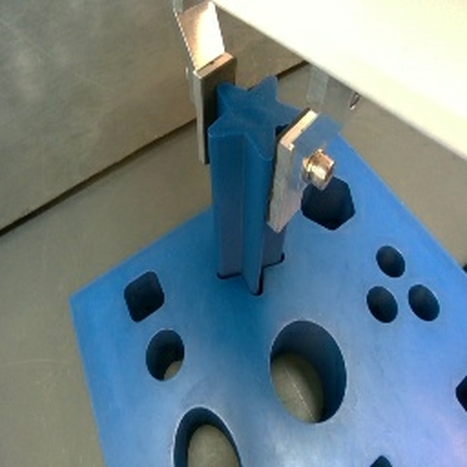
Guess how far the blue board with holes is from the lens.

7.3 inches

